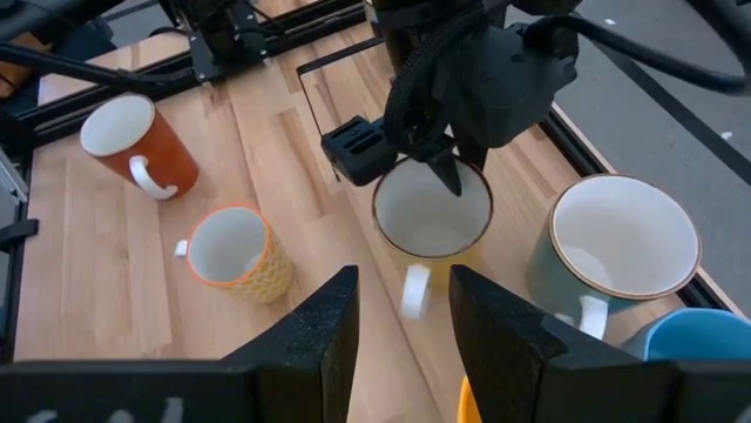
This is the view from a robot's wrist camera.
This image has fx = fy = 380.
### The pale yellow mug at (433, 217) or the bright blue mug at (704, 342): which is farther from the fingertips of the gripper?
the bright blue mug

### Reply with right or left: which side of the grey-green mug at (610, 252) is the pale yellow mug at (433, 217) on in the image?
left

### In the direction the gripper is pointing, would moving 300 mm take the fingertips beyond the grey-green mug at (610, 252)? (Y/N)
Y

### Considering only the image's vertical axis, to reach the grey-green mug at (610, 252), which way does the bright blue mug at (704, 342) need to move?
up

